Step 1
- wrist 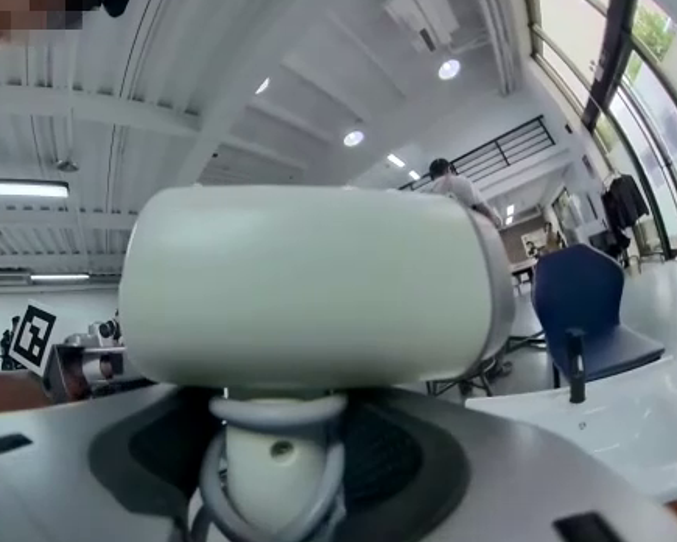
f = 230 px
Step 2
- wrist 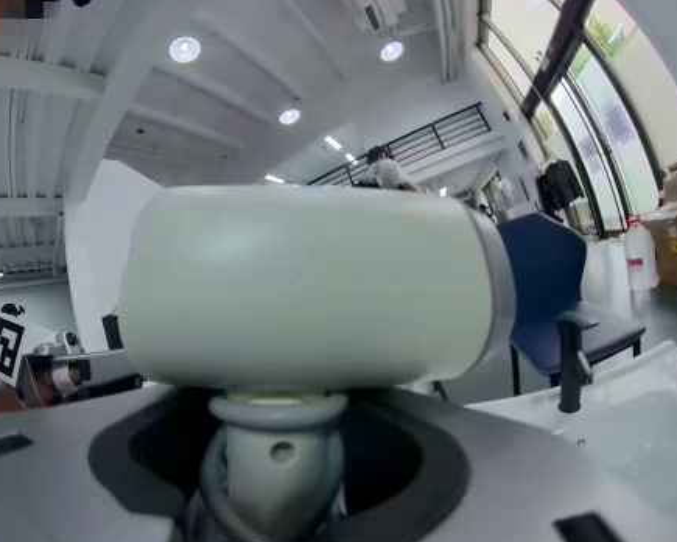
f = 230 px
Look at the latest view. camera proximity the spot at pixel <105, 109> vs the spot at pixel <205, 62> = the spot at pixel <105, 109>
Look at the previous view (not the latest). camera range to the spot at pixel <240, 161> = 6.46 meters
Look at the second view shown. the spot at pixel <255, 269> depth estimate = 0.06 meters
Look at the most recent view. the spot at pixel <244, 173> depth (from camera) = 7.10 meters
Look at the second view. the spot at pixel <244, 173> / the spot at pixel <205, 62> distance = 3.87 meters
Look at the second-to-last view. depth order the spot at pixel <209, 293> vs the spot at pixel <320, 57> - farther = the spot at pixel <320, 57>
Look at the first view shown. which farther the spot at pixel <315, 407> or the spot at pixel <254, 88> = the spot at pixel <254, 88>
